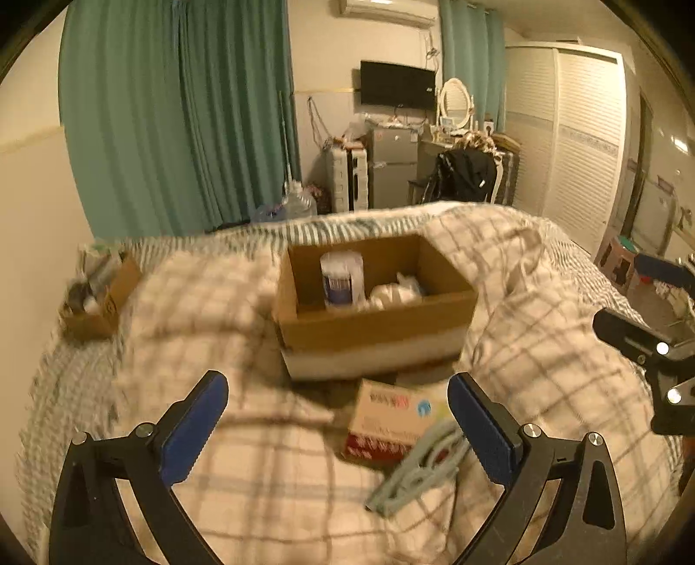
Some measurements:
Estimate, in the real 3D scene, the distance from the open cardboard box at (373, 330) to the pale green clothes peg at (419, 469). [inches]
5.5
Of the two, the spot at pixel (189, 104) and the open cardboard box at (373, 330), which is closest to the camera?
open cardboard box at (373, 330)
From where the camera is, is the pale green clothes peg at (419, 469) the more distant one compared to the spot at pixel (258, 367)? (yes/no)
No.
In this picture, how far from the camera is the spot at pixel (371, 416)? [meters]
0.226
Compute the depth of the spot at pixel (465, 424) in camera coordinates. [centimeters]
8.6
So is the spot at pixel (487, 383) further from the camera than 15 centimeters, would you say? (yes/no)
Yes.
